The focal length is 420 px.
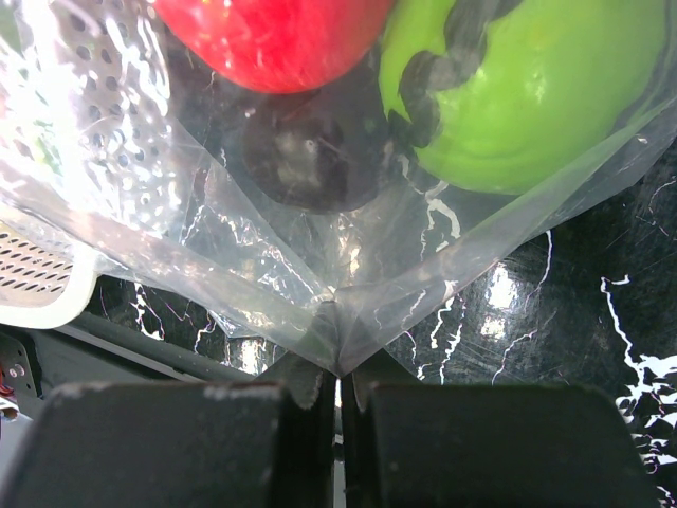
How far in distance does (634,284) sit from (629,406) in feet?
0.20

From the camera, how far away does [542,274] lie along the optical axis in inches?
7.52

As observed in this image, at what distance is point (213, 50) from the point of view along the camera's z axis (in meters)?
0.11

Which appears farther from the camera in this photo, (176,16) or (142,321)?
(142,321)

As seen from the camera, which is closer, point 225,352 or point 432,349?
point 432,349

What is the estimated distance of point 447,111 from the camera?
0.370ft

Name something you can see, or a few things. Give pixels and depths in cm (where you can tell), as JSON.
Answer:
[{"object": "red round fruit", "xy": [274, 38], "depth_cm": 10.7}, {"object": "green round fruit", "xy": [529, 96]}]

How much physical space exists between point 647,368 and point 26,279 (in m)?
0.34

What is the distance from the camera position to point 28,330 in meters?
0.40

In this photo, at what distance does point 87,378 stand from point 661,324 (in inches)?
17.11

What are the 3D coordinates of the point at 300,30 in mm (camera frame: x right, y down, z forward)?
(-11, -58, 105)

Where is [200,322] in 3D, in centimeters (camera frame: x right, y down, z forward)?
(-10.2, 4.5, 29.5)

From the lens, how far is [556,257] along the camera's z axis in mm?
186

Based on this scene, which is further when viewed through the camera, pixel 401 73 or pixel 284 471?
pixel 401 73

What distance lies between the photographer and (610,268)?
0.18 metres

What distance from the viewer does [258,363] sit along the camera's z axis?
11.19 inches

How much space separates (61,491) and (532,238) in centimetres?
19.2

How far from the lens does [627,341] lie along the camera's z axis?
18.4 cm
